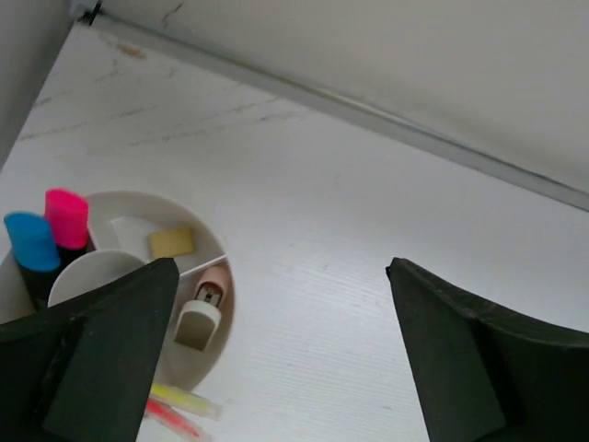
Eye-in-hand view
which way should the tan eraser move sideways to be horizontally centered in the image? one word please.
right
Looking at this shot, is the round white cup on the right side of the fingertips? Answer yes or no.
no
